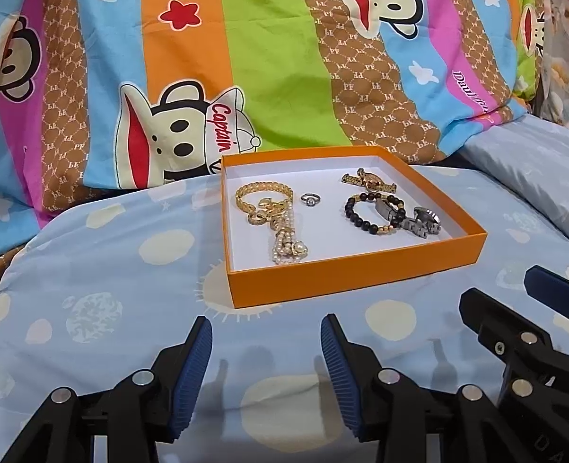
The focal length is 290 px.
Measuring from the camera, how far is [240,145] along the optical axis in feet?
1.30

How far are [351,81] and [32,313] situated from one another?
0.51m

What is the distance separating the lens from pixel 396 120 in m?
0.41

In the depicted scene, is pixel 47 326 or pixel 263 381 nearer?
pixel 263 381

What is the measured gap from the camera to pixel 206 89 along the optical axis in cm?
38.4

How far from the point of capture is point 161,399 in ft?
0.22

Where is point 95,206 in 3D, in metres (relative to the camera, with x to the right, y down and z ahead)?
(-0.232, -0.034, 0.305)

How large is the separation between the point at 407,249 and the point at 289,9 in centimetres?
44.8

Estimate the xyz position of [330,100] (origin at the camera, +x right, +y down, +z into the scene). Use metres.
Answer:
(0.074, -0.204, 0.418)

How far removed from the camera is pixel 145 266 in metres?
0.22

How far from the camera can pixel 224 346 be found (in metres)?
0.16

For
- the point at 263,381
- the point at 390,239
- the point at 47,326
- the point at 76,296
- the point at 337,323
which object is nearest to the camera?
the point at 337,323

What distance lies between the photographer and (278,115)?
404 millimetres

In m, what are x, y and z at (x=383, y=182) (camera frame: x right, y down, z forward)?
(0.117, -0.058, 0.324)

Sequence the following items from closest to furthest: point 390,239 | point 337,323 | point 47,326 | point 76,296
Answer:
point 337,323, point 47,326, point 76,296, point 390,239

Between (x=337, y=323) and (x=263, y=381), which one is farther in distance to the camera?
(x=263, y=381)

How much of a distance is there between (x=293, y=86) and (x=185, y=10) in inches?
8.86

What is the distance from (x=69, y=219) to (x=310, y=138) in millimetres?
342

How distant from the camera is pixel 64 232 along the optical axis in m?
0.26

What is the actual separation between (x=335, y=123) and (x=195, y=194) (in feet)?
0.79

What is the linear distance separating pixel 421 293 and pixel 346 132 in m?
0.29

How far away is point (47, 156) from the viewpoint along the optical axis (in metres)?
0.36

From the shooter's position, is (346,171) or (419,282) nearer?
(419,282)
